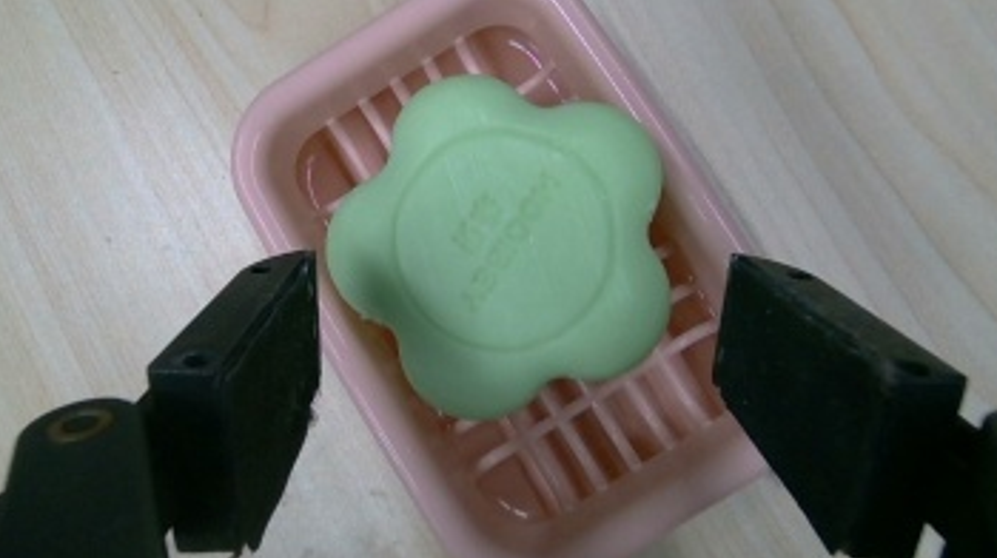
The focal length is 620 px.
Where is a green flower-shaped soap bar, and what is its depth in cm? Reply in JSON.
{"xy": [491, 254], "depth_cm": 10.9}
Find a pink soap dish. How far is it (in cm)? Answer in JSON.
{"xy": [556, 485], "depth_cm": 14.4}
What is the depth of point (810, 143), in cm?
15.7
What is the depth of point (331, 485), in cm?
16.0
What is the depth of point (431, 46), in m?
0.137
